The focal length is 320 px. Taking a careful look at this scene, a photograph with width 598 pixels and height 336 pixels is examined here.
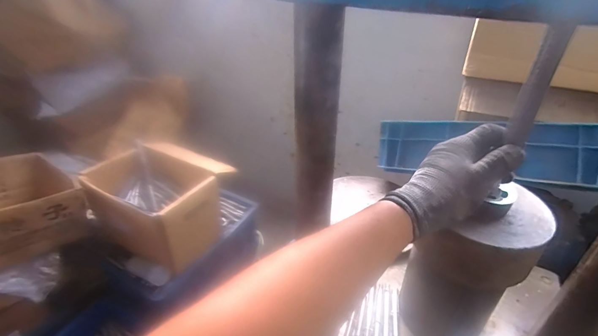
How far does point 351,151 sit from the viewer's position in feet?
3.790

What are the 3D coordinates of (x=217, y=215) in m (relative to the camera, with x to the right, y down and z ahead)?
(-0.210, 0.122, 0.820)

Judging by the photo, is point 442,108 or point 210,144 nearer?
point 442,108

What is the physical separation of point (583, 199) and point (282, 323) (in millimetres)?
792

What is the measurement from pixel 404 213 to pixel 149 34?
1184mm

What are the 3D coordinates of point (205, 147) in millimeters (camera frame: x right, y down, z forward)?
(-370, -82, 1251)

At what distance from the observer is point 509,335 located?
1.634ft

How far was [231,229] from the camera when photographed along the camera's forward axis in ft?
3.006

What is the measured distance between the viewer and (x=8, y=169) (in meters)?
0.763

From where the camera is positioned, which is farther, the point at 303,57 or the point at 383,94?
the point at 383,94

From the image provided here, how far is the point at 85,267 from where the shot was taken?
2.582 ft

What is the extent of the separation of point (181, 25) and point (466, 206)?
3.722 feet

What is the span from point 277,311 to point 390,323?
0.355 m

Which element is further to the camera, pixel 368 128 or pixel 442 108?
pixel 368 128

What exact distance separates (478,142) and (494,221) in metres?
0.096

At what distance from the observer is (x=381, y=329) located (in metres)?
0.499

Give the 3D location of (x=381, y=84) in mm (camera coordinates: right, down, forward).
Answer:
(263, -267, 1018)

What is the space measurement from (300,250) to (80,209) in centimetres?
69.4

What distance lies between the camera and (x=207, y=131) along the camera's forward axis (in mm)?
1249

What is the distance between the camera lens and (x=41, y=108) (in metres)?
1.211

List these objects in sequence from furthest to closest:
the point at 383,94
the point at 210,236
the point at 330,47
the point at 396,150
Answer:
1. the point at 383,94
2. the point at 210,236
3. the point at 396,150
4. the point at 330,47

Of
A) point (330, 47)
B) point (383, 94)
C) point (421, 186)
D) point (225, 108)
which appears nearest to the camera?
point (421, 186)

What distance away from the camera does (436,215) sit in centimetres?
31.9
